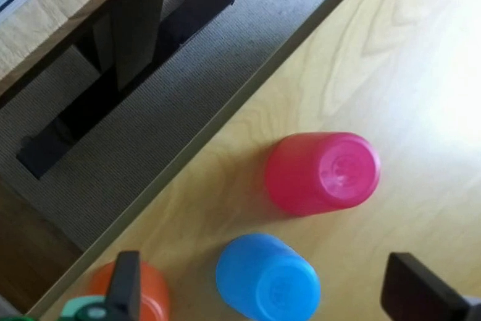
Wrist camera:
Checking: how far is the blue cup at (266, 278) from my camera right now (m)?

0.332 metres

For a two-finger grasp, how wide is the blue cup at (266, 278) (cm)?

6.3 centimetres

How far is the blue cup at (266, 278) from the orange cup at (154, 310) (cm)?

8.6 centimetres

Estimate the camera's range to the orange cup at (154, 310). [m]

0.337 metres

